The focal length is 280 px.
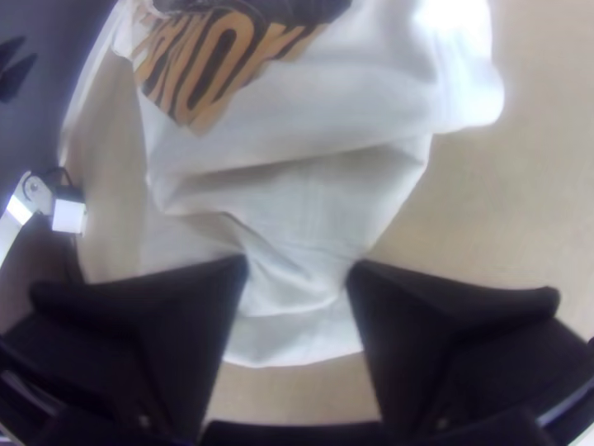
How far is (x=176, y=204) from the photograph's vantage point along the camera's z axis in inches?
4.67

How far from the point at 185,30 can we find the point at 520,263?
0.323m

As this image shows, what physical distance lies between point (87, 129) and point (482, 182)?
0.611 metres

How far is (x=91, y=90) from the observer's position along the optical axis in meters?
0.472

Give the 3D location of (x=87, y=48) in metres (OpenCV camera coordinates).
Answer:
(-0.815, -0.633, 0.700)

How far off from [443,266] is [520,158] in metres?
0.061

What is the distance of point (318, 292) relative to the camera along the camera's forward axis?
114mm

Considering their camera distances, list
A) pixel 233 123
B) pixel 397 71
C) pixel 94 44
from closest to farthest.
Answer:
pixel 397 71 → pixel 233 123 → pixel 94 44

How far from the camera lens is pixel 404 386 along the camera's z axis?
63 millimetres

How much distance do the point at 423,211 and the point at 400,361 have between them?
7.4 centimetres

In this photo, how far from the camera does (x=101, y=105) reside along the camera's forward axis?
390mm

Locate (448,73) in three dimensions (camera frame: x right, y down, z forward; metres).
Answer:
(0.059, -0.055, 0.086)

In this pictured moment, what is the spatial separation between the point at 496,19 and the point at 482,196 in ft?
0.331

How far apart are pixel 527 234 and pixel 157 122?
0.289 meters

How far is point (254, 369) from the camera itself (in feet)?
0.545

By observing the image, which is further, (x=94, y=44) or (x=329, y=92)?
(x=94, y=44)

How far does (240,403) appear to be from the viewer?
172 millimetres

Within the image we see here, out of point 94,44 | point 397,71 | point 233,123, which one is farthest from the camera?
point 94,44

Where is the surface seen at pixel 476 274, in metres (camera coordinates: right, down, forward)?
(0.078, 0.025, 0.105)

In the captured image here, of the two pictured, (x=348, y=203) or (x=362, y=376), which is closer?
(x=348, y=203)

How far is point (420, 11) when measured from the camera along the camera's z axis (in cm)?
8.8

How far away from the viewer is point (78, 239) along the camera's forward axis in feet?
1.277
